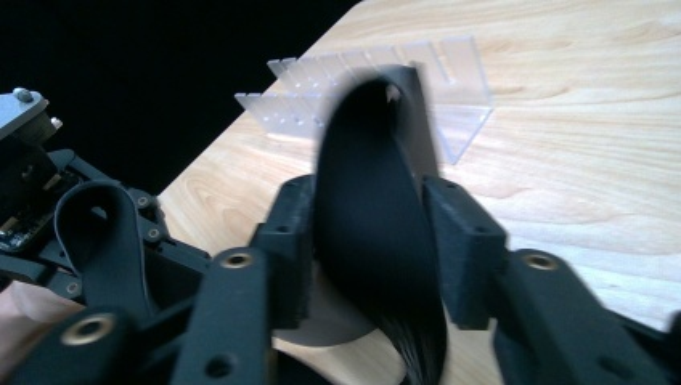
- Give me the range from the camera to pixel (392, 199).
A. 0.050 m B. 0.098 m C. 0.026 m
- B
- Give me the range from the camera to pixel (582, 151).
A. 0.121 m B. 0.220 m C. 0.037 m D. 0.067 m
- B
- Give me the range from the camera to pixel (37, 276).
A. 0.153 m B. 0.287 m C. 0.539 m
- A
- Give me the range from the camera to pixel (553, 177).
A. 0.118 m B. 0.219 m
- B
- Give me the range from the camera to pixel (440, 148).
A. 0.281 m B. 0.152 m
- A
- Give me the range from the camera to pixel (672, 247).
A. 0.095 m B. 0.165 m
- B
